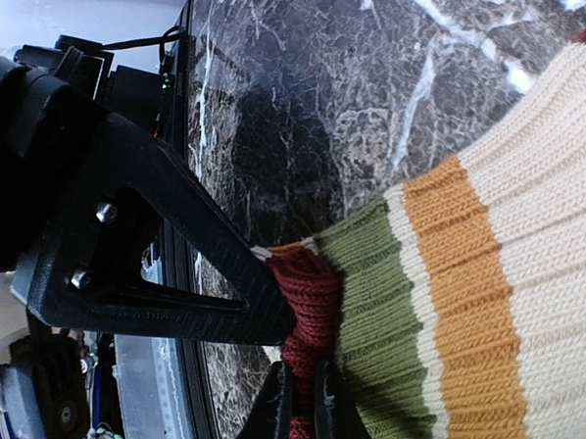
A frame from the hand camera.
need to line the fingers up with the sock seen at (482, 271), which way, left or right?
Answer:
Right.
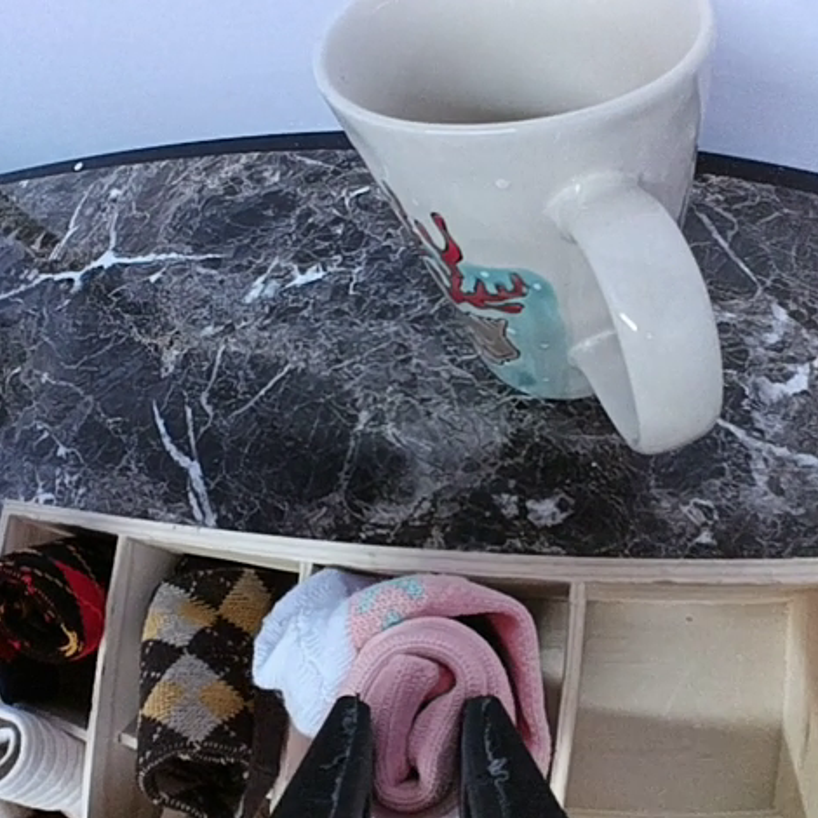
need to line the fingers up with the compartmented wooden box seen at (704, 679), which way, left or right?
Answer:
Right.
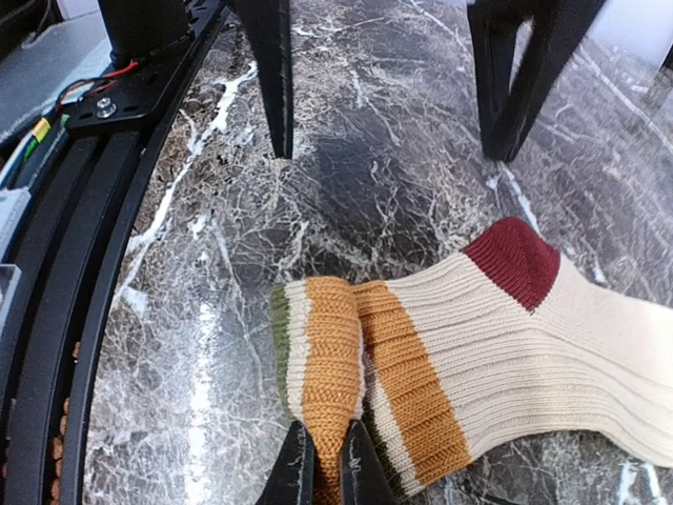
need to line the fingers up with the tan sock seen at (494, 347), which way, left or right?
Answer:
Right.
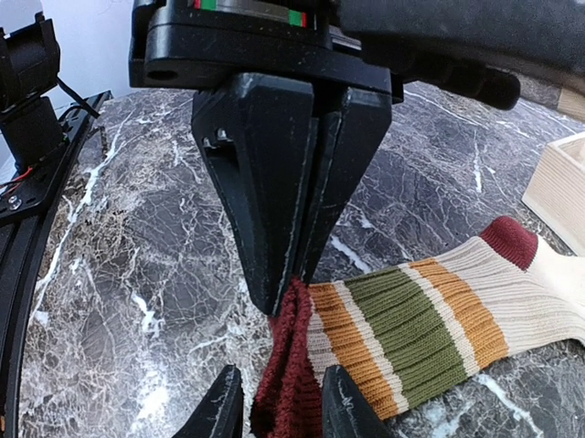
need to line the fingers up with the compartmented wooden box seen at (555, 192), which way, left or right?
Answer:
Right.
